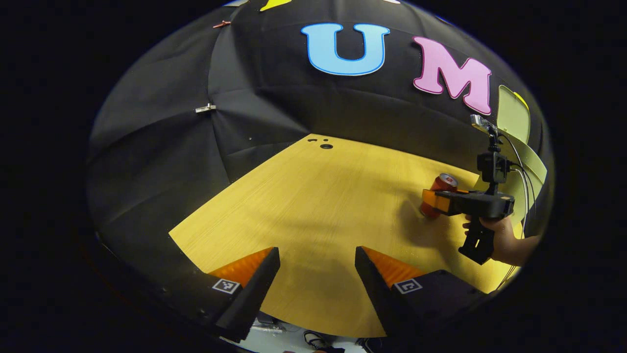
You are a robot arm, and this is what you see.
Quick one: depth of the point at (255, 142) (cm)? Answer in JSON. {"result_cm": 73.4}
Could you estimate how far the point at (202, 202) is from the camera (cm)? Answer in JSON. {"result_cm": 65.4}
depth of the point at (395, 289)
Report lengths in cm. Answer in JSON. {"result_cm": 6.4}
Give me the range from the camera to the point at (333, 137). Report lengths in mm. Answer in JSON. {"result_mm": 705}
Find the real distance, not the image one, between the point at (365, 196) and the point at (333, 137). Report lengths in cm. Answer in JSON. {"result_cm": 42.6}
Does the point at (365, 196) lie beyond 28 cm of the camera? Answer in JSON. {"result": true}
